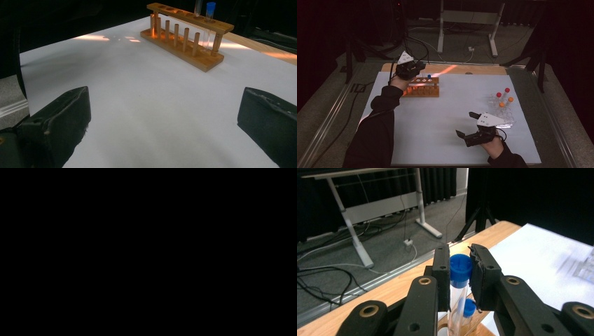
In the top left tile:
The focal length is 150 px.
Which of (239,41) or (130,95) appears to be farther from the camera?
(239,41)

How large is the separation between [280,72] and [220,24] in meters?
0.17

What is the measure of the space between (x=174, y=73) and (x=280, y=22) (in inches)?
81.88

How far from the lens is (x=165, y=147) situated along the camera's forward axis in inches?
8.29

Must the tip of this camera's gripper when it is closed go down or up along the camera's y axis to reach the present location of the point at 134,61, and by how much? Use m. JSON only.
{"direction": "up", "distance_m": 0.061}

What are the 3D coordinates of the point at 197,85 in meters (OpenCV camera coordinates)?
(0.098, 0.003, 0.301)

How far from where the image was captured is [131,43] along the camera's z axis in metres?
0.44

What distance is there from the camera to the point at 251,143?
0.688 feet

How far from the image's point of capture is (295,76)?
1.019 ft

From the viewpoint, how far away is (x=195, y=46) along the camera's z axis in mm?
331

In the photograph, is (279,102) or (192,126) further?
(192,126)

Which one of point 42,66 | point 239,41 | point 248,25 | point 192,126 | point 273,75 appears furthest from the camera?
point 248,25

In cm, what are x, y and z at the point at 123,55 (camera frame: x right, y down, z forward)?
(-6.3, -7.2, 39.1)

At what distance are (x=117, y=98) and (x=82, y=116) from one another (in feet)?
0.68

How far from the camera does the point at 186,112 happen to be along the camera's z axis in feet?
0.83

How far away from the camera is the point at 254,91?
0.254ft

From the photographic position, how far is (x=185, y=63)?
14.09 inches

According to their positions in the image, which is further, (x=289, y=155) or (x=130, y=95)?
(x=130, y=95)

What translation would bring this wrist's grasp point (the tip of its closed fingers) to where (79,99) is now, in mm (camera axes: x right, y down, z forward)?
(-42, 1, -38)

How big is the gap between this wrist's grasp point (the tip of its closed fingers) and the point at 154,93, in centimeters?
17.6

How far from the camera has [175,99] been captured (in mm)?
276

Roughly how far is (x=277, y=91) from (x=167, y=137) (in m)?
0.23

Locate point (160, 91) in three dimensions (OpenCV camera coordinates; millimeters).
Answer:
(23, 16, 291)

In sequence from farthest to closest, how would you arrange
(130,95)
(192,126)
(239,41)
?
(239,41)
(130,95)
(192,126)

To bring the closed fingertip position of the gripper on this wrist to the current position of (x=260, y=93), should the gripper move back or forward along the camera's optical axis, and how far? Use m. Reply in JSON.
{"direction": "back", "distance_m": 0.037}

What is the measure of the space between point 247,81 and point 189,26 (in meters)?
0.29
